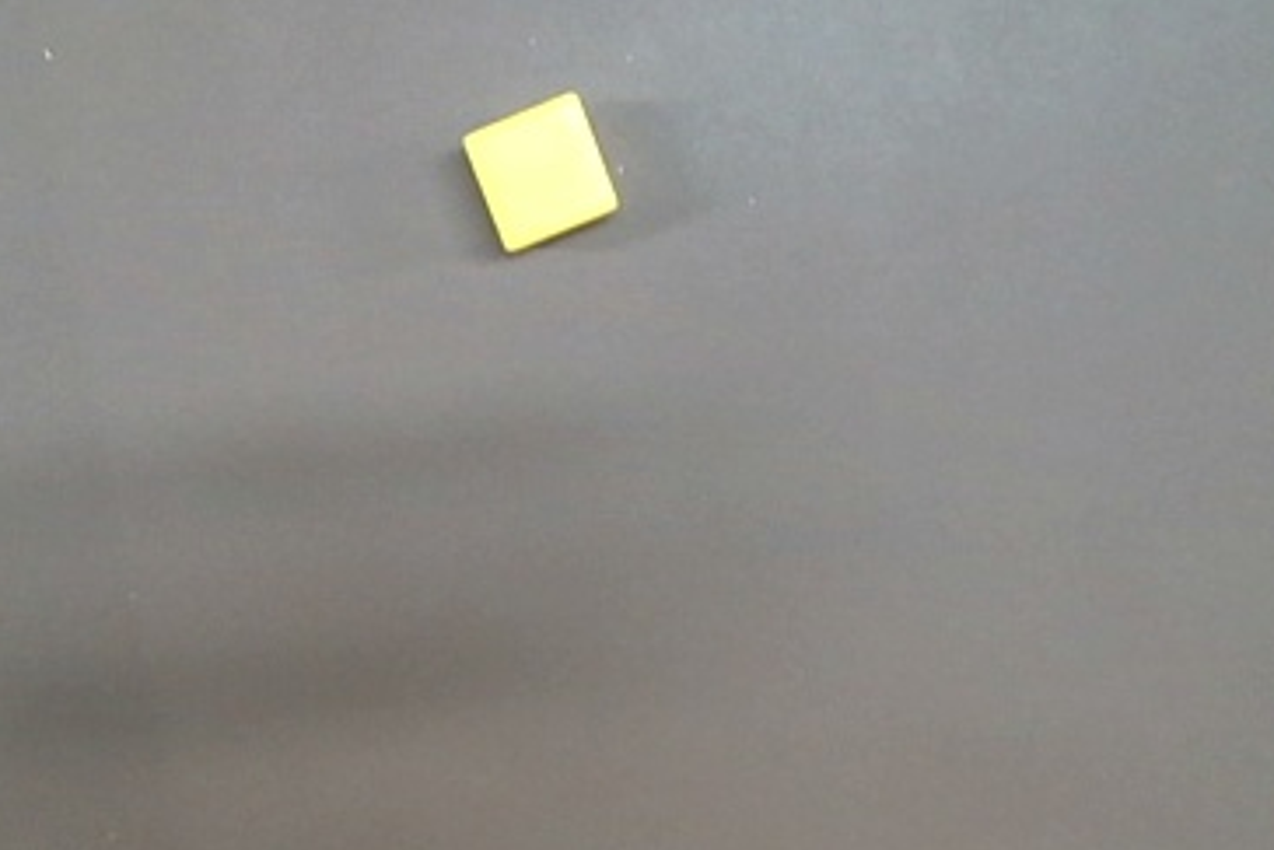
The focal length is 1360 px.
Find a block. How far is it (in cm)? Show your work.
Pixel: (537, 173)
Endpoints: (480, 197), (604, 149)
Size in the image = sqrt((604 - 480)^2 + (197 - 149)^2) = 133 px
Real size: about 5.4 cm
Depth = focal length * real size / size in the image = 1360 * 5.4 / 133 = 55.2 cm
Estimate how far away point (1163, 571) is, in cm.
62.4
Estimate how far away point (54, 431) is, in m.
0.63
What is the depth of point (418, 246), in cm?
60.2
